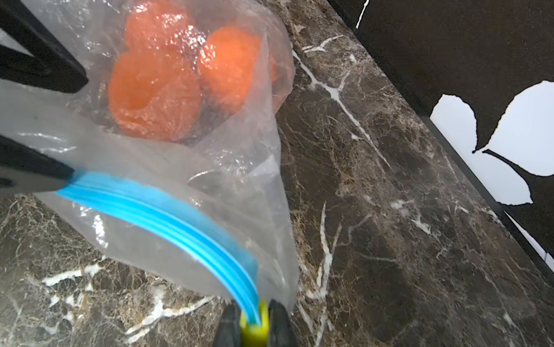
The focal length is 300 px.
Operator: Which sits in front relative to the camera, the point at (99, 313) or the point at (503, 317)?
Robot: point at (99, 313)
Operator: What is the distance between the camera and the point at (0, 287) (centimetres)? Leave out the unit.
Robot: 20.0
Operator: what depth is the point at (522, 205) at
In centimetres, please. Leave out the unit.
Robot: 35.5
Operator: Which has more distance from the camera: the point at (51, 306) or the point at (425, 108)?
Robot: point at (425, 108)
